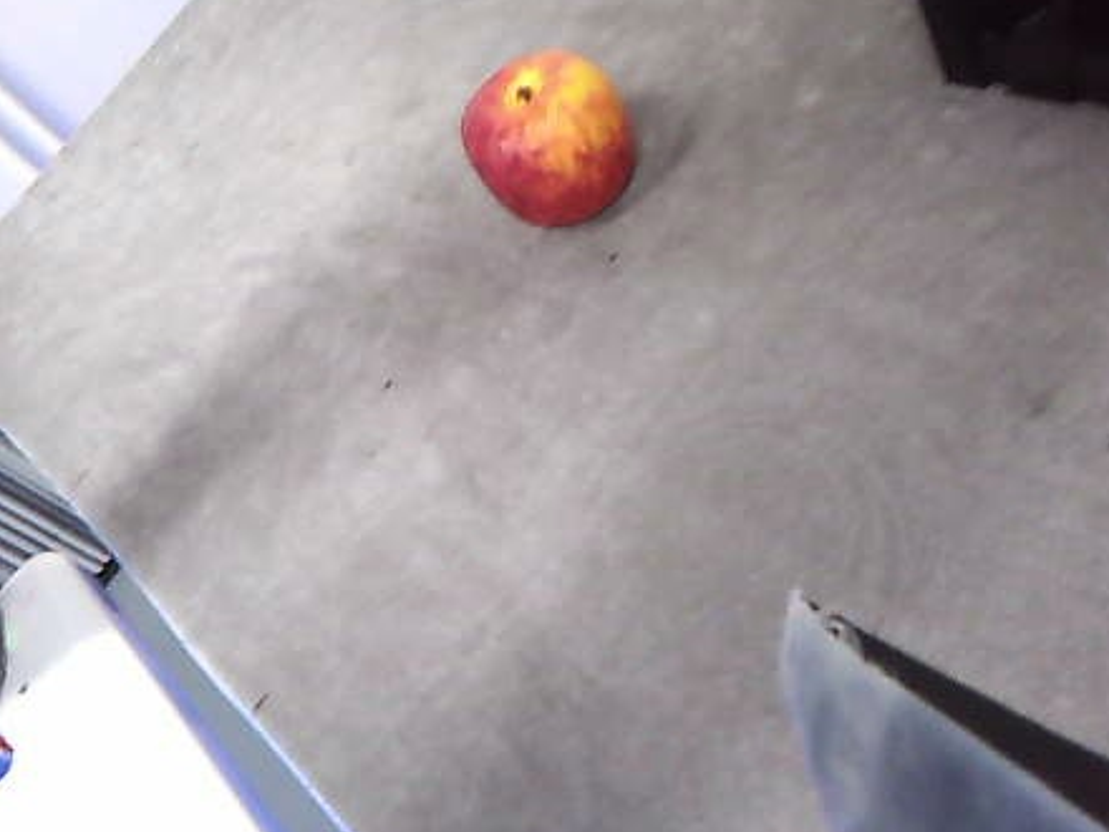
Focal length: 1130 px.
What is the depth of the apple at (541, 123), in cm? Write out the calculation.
True size ≈ 7.6 cm
Edges: (505, 68), (600, 211)
Size in pixels = sqrt((600 - 505)^2 + (211 - 68)^2) = 172 px
Distance from the camera = focal length * true size / size in pixels = 1130 * 7.6 / 172 = 49.9 cm
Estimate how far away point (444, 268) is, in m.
0.56
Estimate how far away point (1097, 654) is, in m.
0.32
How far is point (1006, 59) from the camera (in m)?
0.42
